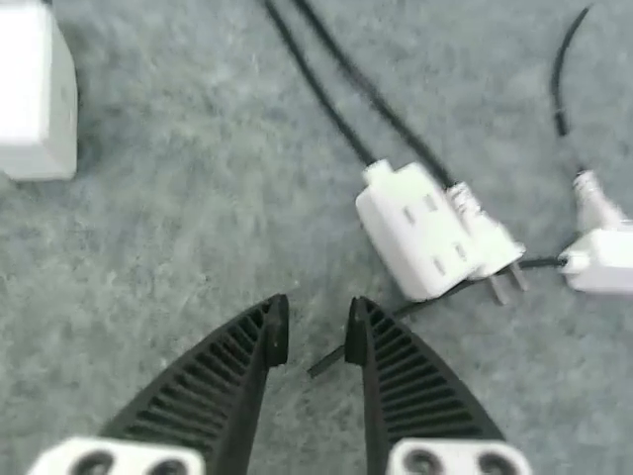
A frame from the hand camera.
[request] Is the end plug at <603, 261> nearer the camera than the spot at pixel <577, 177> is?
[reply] Yes.
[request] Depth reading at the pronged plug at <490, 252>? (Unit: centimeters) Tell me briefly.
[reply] Depth: 18.9 cm.
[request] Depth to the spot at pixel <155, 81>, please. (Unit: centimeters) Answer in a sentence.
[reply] The spot at pixel <155, 81> sits about 18.3 cm away.
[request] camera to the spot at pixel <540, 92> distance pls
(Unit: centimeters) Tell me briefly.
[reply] Maybe 26.3 cm.
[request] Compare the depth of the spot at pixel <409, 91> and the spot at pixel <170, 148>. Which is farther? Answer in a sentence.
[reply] That's the spot at pixel <409, 91>.
